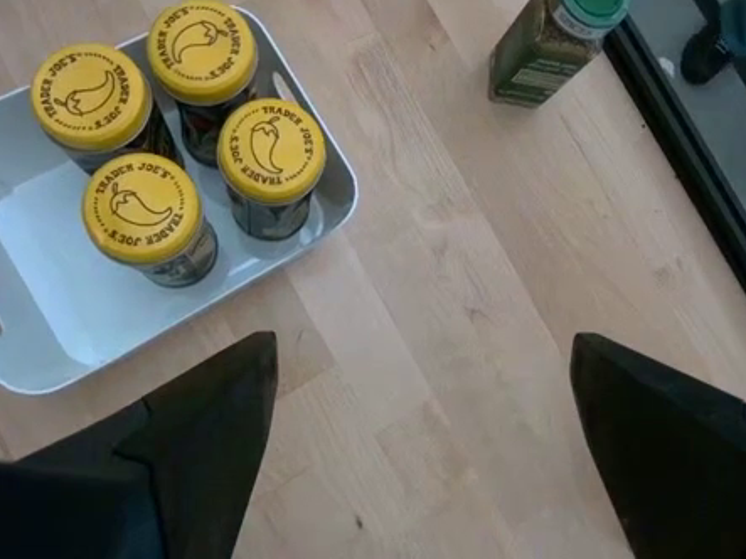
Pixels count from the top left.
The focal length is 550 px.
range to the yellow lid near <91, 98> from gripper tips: 0.207 meters.
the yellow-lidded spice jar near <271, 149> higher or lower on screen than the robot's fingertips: Higher.
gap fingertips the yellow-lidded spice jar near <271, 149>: 0.167 meters.
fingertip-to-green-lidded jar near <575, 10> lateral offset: Right: 0.100 meters.
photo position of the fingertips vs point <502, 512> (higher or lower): Higher.
